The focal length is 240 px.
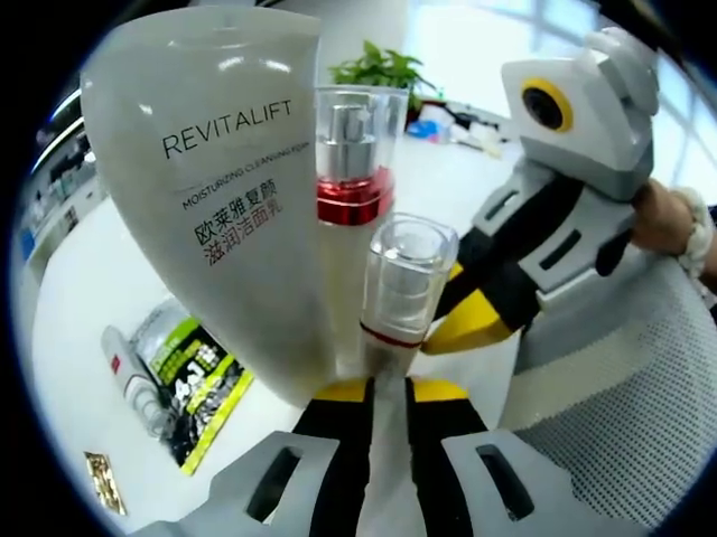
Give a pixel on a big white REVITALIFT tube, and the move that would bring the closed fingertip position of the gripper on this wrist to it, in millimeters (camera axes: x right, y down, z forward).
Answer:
[217,190], offset (-28, -66, -90)

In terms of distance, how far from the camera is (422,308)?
8.3 cm

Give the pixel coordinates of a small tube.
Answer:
(123, 375)

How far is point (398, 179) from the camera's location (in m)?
0.41

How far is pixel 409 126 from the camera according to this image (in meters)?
0.72

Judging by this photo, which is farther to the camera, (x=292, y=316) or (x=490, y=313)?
(x=490, y=313)

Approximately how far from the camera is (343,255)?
0.09 metres

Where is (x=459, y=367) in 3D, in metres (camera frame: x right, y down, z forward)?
(0.061, 0.072, 0.169)

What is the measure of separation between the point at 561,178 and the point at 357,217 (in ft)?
0.36

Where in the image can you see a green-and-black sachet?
(197, 375)

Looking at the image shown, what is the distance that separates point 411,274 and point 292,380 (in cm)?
6.5

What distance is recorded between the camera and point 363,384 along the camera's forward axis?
0.10m

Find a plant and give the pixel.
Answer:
(375, 66)

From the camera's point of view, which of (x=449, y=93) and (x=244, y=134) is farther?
(x=449, y=93)

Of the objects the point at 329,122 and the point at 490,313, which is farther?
the point at 490,313

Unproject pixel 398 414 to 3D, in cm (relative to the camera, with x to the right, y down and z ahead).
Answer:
(1.2, 9.3, 14.1)

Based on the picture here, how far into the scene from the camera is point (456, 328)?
0.11 m

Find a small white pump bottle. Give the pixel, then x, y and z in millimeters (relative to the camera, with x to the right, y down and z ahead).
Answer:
(406, 285), at (8, 3, 76)

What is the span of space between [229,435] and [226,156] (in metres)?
0.17

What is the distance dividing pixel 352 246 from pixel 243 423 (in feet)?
0.47

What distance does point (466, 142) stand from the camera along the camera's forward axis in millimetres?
743

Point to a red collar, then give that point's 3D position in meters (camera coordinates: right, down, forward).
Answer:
(355,190), at (-0.009, -0.029, 0.077)

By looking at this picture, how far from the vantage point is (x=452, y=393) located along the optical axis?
8.4 centimetres
